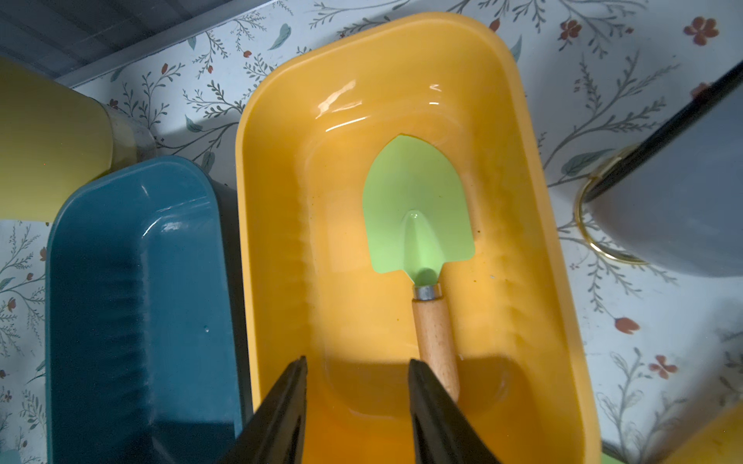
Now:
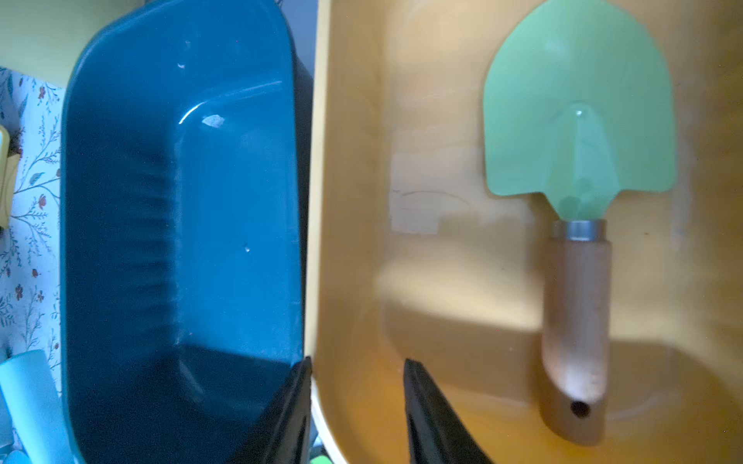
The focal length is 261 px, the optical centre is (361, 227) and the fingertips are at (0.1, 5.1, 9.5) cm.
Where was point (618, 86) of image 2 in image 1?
[434, 197]
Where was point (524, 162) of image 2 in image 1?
[391, 250]
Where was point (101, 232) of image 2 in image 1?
[79, 338]
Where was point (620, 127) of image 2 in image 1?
[438, 223]
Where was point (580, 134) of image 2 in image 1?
[418, 229]
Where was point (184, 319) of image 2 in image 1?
[156, 400]
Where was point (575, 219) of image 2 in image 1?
[422, 285]
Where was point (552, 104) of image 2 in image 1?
[400, 210]
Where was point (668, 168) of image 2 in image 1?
[470, 245]
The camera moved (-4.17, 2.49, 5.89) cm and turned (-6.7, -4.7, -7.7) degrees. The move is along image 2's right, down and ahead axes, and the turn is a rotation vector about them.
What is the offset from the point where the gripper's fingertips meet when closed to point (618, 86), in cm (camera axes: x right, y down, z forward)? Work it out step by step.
In image 1: (434, 197)
Lens distortion: small
Without the rotation = (434, 197) rotated by (6.7, 4.7, 7.7) degrees = (465, 176)
Parallax in x = 465 − 618 = -153 px
Pixels from centre = 465 − 361 = 104 px
Depth = (focal length × move right − pixels from centre × move ahead) / parallax = (261 × (-4.17) − 104 × 5.89) / (-153) = (-1088.37 − 612.56) / (-153) = -1700.93 / (-153) = 11.1 cm
Right of the camera ≈ 11.1 cm
Down from the camera ≈ -5.6 cm
Offset = (right, down, depth) − fingertips = (11.1, -5.6, 11.1) − (0.1, 5.1, 9.5) = (11.0, -10.7, 1.6) cm
If I closed now, would that point be between the fingertips? no
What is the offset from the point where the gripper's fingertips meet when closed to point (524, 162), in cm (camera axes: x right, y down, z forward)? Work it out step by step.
In image 1: (391, 250)
Lens distortion: small
Without the rotation = (391, 250) rotated by (6.7, 4.7, 7.7) degrees = (411, 225)
Parallax in x = 411 − 524 = -113 px
Pixels from centre = 411 − 361 = 50 px
Depth = (focal length × move right − pixels from centre × move ahead) / parallax = (261 × (-4.17) − 50 × 5.89) / (-113) = (-1088.37 − 294.5) / (-113) = -1382.87 / (-113) = 12.2 cm
Right of the camera ≈ 7.7 cm
Down from the camera ≈ -2.8 cm
Offset = (right, down, depth) − fingertips = (7.7, -2.8, 12.2) − (0.1, 5.1, 9.5) = (7.6, -7.9, 2.7) cm
If I closed now, would that point be between the fingertips? no
